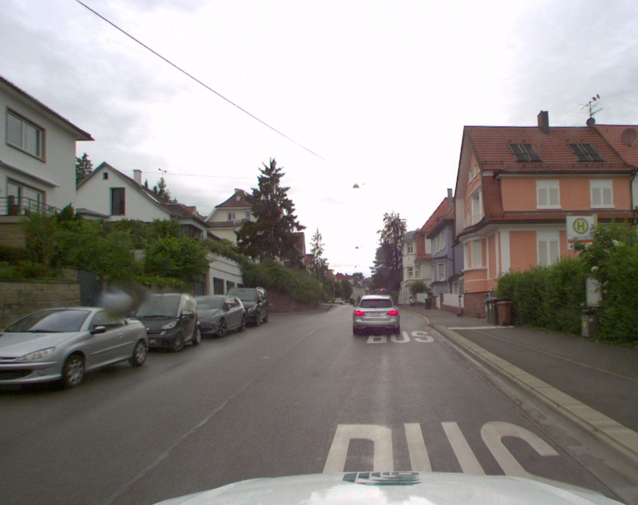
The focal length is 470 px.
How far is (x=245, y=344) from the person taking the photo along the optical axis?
14598 mm

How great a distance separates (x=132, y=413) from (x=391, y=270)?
2543 inches

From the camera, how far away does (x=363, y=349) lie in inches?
496

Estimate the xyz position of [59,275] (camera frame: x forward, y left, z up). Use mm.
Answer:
(16316, 8260, -818)

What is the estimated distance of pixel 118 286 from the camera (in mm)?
19477

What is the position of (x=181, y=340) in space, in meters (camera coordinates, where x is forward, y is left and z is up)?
(13.69, 3.80, -2.51)

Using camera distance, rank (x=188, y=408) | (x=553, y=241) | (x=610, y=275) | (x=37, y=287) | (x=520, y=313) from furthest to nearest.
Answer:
(x=553, y=241), (x=520, y=313), (x=37, y=287), (x=610, y=275), (x=188, y=408)

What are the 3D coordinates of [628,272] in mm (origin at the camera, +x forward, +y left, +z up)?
(9613, -6879, -427)

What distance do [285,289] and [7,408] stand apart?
1294 inches

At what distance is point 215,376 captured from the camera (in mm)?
9077

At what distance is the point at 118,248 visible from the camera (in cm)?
2012

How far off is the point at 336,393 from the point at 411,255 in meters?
54.3

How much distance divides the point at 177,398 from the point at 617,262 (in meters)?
9.72

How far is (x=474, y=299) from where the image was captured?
25.3 meters

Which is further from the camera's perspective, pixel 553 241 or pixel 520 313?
pixel 553 241

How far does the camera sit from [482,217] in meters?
30.5

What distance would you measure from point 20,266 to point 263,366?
9034mm

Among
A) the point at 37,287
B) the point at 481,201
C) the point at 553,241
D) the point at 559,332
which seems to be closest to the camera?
the point at 559,332

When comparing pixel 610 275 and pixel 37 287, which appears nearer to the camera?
pixel 610 275

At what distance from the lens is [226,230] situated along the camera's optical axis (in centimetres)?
6818

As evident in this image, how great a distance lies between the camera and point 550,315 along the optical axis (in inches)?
559

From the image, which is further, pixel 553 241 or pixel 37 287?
pixel 553 241

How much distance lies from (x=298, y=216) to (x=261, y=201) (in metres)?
3.84
